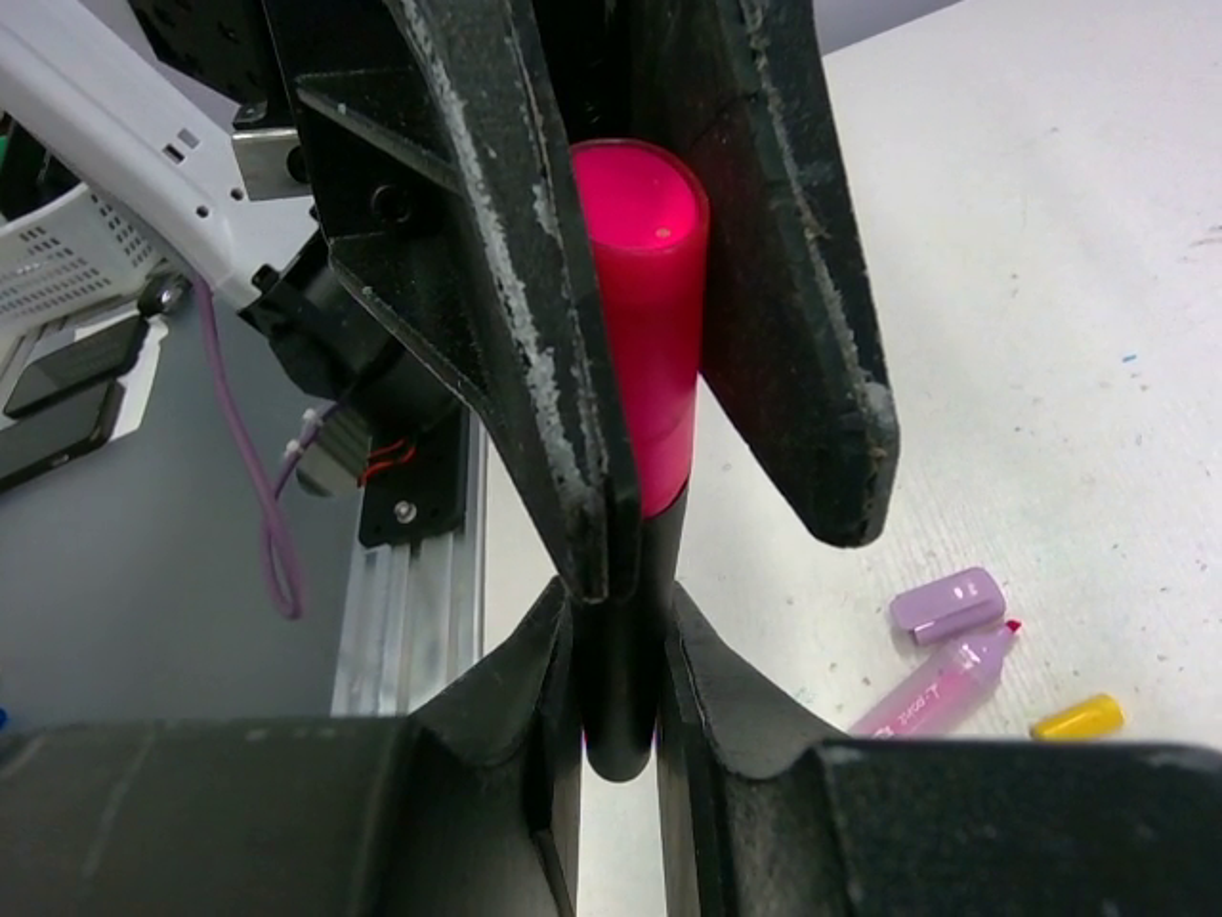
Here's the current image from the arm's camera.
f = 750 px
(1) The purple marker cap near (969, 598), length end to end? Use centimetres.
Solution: Looks like 4.4 centimetres.
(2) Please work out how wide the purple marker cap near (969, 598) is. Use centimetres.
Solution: Roughly 2.2 centimetres.
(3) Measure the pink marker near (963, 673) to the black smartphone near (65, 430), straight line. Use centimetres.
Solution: It comes to 71.3 centimetres.
